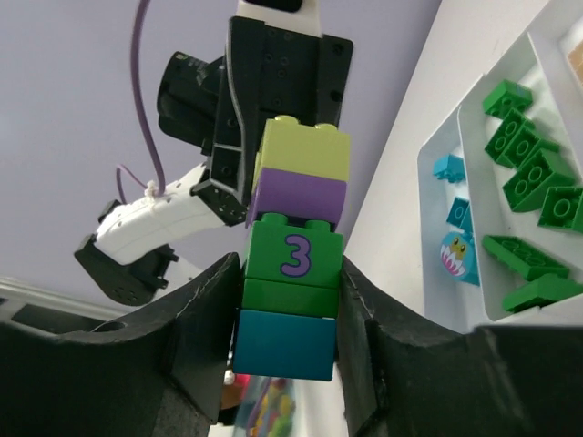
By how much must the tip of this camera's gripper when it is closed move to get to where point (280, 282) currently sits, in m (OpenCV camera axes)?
(-0.001, 0.004, -0.030)

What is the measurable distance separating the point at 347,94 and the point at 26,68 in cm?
64.7

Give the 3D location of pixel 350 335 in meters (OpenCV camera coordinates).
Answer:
(0.015, 0.034, 0.102)

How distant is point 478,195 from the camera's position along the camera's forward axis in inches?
13.80

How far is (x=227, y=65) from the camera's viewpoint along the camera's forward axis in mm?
203

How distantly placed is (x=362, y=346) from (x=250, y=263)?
0.050 m

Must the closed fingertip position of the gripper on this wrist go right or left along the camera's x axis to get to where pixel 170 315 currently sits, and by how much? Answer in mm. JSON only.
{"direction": "left", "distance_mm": 24}

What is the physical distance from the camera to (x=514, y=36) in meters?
0.414

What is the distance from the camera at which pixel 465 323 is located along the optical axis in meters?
0.356

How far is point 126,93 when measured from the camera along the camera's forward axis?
71.5cm

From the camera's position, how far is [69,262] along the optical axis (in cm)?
85.5

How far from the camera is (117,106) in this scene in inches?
28.53

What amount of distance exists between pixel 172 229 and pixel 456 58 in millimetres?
486

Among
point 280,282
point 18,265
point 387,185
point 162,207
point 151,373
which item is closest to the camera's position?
point 151,373

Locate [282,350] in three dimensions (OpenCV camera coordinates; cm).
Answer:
(-0.5, 4.3, 11.6)

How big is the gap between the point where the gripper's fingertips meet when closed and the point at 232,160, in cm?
9.9

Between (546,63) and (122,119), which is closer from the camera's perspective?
(546,63)

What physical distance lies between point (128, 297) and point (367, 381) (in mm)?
480

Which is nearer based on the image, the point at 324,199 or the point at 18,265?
the point at 324,199

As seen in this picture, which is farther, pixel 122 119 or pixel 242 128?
pixel 122 119

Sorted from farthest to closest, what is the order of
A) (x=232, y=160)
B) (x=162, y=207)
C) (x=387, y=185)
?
(x=387, y=185) → (x=162, y=207) → (x=232, y=160)

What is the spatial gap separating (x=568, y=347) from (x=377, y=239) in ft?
2.093

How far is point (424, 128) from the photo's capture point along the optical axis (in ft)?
1.935

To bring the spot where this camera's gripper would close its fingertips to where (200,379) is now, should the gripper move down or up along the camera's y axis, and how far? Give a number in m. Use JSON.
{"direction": "down", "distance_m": 0.025}

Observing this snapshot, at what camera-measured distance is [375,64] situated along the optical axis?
0.751 m

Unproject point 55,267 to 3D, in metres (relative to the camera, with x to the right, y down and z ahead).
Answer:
(-0.591, 0.123, 0.860)

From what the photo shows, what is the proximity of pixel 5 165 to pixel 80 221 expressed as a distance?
0.624ft
